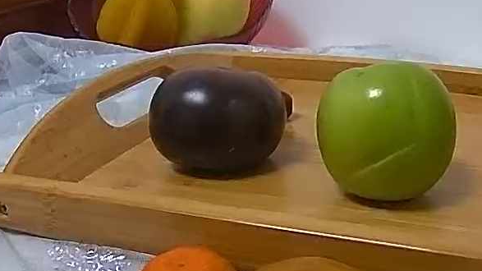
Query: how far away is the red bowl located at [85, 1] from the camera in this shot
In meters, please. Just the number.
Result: 0.610
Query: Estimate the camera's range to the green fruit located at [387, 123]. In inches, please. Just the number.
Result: 9.1
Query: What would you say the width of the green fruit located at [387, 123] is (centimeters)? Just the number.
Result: 5.6
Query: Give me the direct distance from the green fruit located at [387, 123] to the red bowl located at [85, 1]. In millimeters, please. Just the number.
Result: 507
